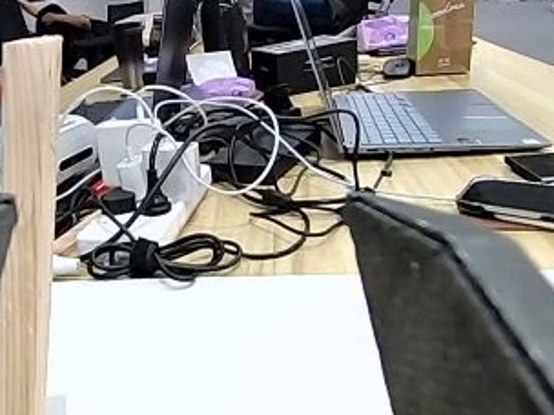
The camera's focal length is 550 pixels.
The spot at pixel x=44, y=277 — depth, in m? 0.226 m
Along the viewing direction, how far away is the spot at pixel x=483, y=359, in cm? 6.7 cm
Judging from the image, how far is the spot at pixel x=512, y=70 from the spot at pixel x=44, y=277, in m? 1.172 m
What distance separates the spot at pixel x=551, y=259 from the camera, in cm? 51.0 cm
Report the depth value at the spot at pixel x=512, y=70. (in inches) 47.4 in
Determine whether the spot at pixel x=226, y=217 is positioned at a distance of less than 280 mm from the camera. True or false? false
